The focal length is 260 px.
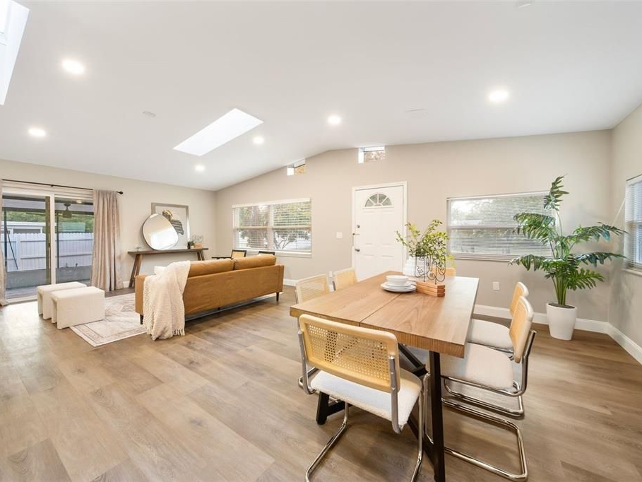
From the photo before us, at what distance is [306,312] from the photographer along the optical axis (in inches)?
58.2

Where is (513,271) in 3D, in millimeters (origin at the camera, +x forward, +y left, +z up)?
(3572, -2594, -406)

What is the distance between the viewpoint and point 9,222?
4.15m

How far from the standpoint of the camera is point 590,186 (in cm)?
318

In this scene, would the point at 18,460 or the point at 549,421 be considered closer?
the point at 18,460

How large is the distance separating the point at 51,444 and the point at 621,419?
344 centimetres

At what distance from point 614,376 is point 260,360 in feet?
9.80

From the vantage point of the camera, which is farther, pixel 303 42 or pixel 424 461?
pixel 303 42

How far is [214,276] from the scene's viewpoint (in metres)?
3.40

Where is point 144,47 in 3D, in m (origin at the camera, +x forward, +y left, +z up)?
(2.22, 1.54, 1.68)

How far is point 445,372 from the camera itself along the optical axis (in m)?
1.41

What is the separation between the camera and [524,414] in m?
1.74

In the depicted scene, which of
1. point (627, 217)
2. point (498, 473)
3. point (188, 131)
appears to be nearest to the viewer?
point (498, 473)

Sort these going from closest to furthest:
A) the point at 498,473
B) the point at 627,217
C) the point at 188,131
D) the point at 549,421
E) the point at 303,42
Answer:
the point at 498,473, the point at 549,421, the point at 303,42, the point at 627,217, the point at 188,131

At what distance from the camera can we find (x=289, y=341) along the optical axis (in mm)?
2814

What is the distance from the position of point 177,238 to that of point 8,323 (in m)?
3.35

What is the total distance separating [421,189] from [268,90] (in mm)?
2675

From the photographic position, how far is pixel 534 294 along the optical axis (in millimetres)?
3470

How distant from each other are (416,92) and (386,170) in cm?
181

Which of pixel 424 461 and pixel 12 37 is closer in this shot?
pixel 424 461

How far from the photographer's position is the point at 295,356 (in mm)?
2475

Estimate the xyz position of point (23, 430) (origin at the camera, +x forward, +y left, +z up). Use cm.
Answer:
(151, 179, -114)

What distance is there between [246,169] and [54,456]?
5.23 metres
